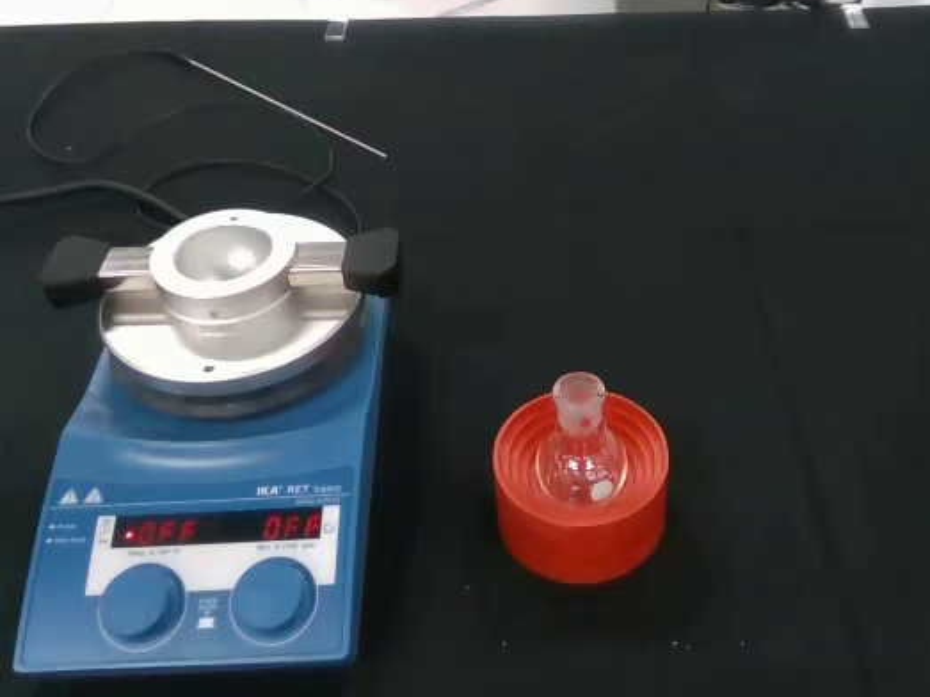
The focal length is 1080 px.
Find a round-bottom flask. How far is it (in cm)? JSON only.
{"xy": [584, 459], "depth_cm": 56.3}
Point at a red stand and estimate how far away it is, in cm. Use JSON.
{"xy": [578, 516], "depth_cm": 55.2}
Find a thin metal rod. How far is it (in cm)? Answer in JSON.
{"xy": [320, 125], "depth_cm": 90.3}
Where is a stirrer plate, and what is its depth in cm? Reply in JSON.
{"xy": [205, 528], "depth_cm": 53.8}
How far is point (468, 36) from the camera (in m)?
1.021
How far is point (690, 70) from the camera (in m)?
0.975
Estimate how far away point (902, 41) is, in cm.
101.7
